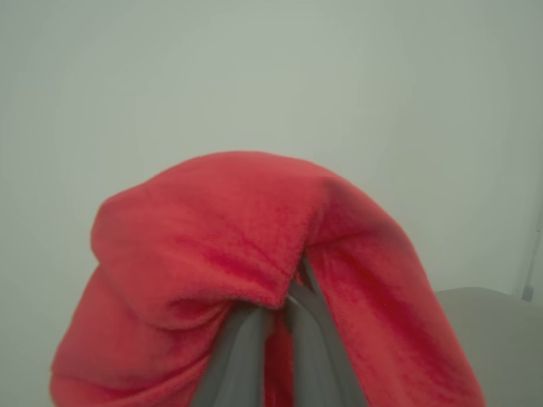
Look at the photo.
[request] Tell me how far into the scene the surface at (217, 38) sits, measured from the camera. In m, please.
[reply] roughly 0.65 metres
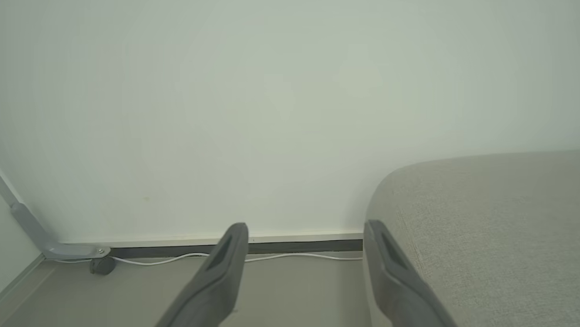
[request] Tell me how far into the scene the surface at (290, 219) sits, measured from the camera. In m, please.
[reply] roughly 0.78 metres
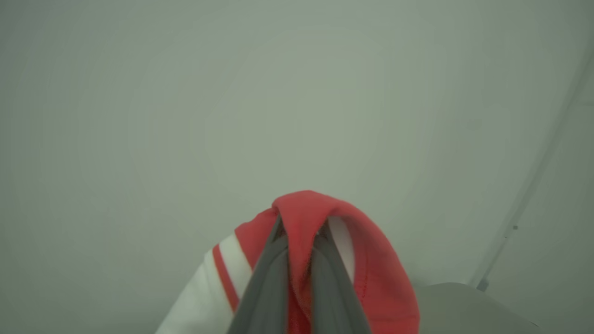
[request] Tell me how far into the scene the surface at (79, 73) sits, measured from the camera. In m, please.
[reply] roughly 0.29 metres
